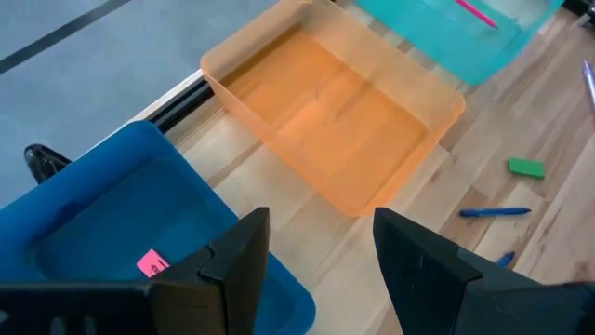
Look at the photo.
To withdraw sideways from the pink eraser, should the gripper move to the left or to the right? right
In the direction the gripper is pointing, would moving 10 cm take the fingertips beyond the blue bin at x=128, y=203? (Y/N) N
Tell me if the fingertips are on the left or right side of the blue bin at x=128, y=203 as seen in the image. right
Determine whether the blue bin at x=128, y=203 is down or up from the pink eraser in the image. up
